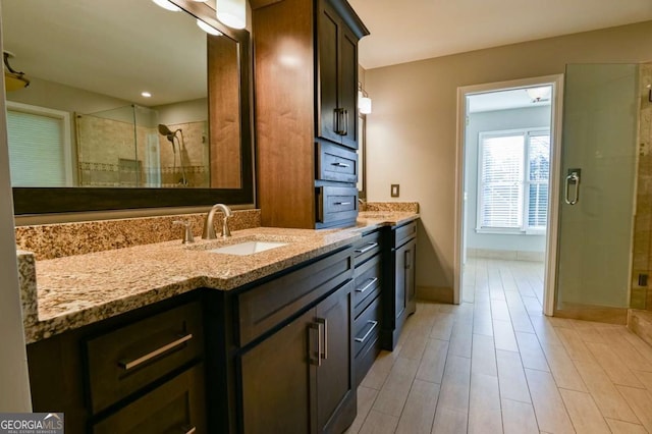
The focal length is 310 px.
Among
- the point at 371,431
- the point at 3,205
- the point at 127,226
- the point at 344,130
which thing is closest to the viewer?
the point at 3,205

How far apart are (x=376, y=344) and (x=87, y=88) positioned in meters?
1.97

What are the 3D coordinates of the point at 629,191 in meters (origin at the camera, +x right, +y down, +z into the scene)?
(2.38, -0.20, 2.45)

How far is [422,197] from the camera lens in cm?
307

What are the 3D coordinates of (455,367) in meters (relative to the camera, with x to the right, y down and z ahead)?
(0.79, 0.92, 1.90)

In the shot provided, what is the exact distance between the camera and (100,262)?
0.90 m

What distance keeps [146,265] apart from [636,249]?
333 centimetres

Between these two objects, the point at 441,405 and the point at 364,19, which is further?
the point at 364,19

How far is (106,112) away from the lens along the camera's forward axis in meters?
1.11

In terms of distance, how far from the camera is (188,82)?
1.42m

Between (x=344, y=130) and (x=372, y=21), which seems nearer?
(x=344, y=130)

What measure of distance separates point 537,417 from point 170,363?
1.68m

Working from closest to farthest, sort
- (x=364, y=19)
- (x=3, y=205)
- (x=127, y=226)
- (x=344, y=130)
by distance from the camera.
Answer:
(x=3, y=205)
(x=127, y=226)
(x=344, y=130)
(x=364, y=19)

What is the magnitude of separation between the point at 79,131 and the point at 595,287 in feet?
11.5

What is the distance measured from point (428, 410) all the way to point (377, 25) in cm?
258

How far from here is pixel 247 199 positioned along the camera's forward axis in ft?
5.74

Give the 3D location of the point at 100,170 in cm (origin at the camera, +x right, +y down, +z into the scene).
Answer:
(-79, -16, 109)

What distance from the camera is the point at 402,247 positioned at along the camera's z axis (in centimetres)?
235

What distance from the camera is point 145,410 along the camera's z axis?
2.06 feet

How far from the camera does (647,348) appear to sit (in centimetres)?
209

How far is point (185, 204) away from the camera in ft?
4.57

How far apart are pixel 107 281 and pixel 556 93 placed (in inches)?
128
